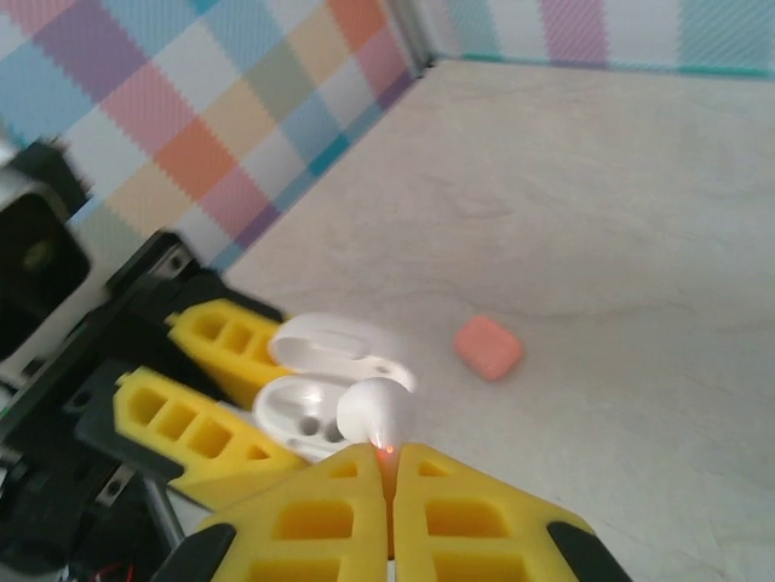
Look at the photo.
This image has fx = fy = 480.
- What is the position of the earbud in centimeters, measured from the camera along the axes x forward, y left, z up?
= (9.4, 0.1, -2.3)
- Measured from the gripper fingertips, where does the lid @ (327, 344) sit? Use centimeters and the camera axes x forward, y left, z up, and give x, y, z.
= (4.1, 1.7, 2.0)
